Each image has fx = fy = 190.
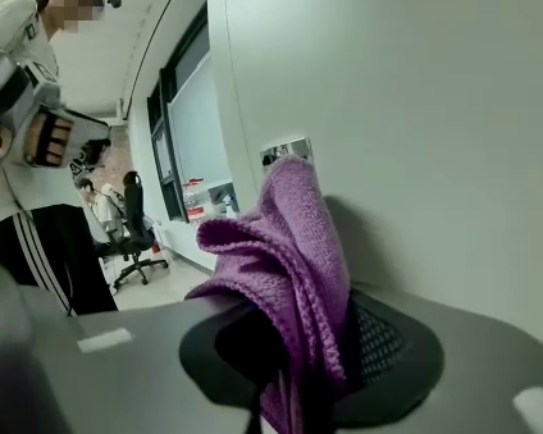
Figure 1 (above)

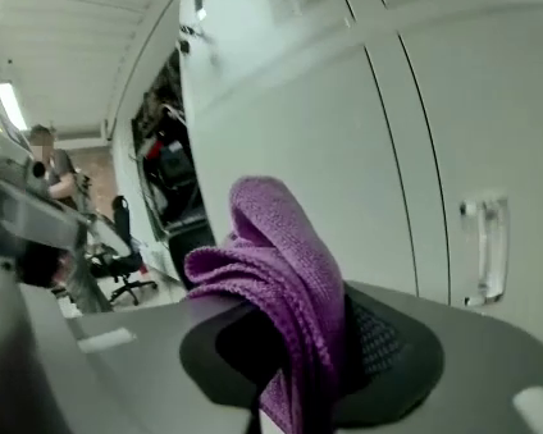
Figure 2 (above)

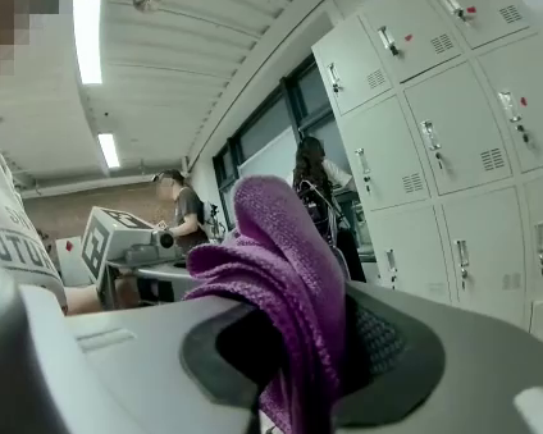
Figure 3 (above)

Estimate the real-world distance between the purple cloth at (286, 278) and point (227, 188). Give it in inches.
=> ~161.4 in
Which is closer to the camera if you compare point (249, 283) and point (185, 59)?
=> Point (249, 283)
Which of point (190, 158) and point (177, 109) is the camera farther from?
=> Point (190, 158)
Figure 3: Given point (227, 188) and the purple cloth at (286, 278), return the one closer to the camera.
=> The purple cloth at (286, 278)
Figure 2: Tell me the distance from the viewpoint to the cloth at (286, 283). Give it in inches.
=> ~3.1 in
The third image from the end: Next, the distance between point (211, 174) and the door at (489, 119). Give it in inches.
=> ~87.3 in
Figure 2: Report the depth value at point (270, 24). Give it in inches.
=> ~6.3 in
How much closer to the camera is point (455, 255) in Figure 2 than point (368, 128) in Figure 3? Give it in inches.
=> 21.5 in
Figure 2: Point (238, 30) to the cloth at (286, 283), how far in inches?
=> ~11.6 in
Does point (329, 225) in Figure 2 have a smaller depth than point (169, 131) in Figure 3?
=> Yes
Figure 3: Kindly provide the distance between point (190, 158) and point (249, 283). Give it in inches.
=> ~192.7 in
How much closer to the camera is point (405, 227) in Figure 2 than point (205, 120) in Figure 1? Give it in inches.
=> 68.4 in
